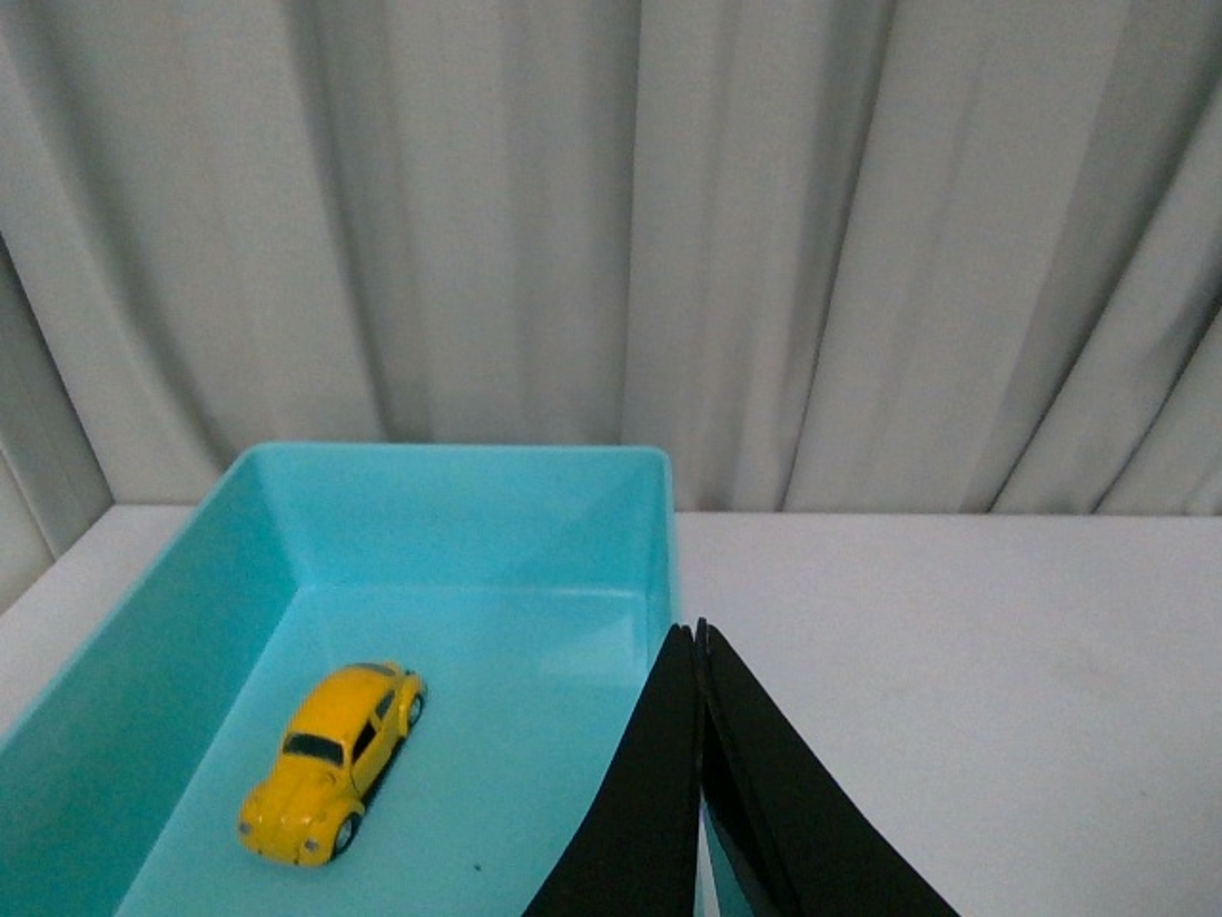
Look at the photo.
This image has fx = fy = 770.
Operator: Width of the toy please. Round it.
Robot: 5 cm
Operator: If you measured straight from the toy at (298,820) to the turquoise bin at (298,558) with a ruler, what would you get? Round it.
Robot: 19 cm
Operator: distance from camera to the toy? Round it.
Robot: 31 cm
